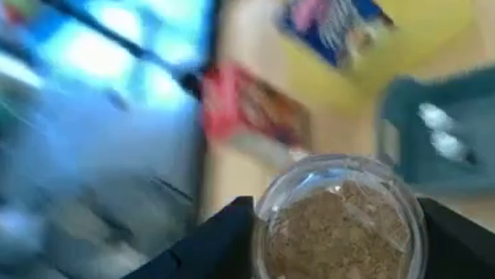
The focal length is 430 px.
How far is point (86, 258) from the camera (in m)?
1.742
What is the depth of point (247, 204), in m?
0.101
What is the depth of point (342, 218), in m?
0.091
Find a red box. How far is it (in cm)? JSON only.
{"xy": [256, 119], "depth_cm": 41.8}
